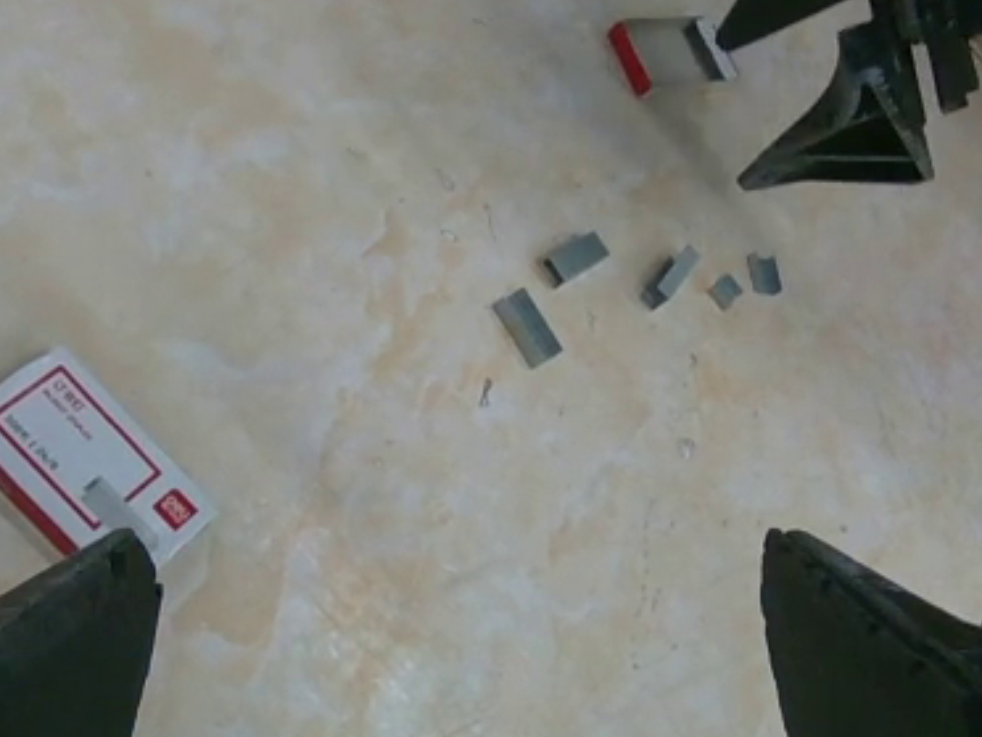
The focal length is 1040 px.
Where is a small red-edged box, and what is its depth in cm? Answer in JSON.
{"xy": [51, 437], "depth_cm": 28.7}
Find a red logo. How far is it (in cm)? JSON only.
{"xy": [172, 505], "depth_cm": 29.8}
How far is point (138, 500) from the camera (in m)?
0.294
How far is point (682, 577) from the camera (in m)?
0.400
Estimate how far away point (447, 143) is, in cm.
41.7
